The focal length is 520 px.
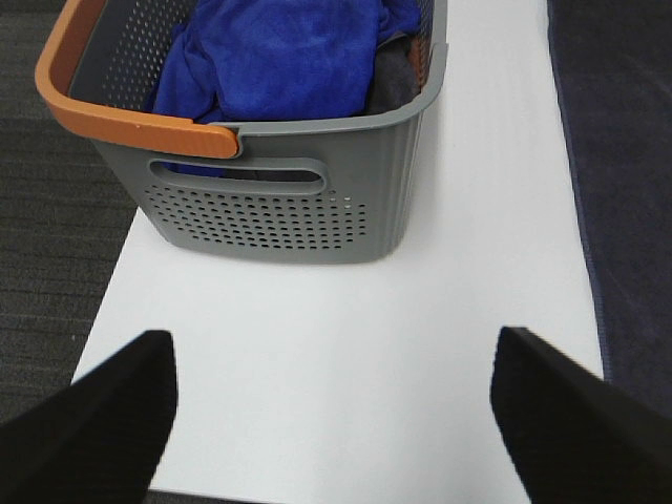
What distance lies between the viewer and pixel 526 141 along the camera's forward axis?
52.9cm

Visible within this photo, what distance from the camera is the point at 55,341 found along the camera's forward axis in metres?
1.214

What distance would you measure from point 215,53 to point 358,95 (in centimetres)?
13.7

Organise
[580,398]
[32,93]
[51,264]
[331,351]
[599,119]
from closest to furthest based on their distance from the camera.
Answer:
[580,398] < [331,351] < [599,119] < [51,264] < [32,93]

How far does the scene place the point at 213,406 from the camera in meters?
0.403

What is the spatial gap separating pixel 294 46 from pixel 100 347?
30.8cm

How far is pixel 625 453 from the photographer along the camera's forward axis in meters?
0.072

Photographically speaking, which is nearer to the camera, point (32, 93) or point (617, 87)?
point (617, 87)

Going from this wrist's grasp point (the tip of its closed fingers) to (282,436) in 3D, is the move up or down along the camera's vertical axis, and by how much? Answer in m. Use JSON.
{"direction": "down", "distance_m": 0.123}

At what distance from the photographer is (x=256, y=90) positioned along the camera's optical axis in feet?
1.487

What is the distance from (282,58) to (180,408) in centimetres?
30.5

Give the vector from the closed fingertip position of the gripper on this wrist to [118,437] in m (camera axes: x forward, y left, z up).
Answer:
(-0.031, 0.037, -0.004)

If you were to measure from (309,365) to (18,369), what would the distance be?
1057mm

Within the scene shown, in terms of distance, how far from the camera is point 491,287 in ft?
1.460

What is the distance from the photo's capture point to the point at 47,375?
1.171 m

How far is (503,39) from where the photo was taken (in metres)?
0.614

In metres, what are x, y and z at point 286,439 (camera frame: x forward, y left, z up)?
(0.387, 0.036, -0.156)

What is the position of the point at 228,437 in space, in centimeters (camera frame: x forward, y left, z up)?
(39.0, 7.9, -15.6)

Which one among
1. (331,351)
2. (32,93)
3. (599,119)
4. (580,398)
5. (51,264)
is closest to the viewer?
(580,398)

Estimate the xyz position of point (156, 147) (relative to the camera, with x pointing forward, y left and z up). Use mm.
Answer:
(320, 109, 50)

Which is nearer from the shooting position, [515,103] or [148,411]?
[148,411]

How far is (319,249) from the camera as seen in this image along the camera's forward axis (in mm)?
433

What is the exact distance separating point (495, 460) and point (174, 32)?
1.568ft

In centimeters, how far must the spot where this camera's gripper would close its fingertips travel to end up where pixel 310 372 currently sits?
30.5

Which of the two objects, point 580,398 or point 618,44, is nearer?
point 580,398

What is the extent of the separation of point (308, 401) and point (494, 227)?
0.746 feet

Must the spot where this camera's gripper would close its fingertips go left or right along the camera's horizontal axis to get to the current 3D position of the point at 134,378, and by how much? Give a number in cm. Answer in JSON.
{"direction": "left", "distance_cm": 3.7}
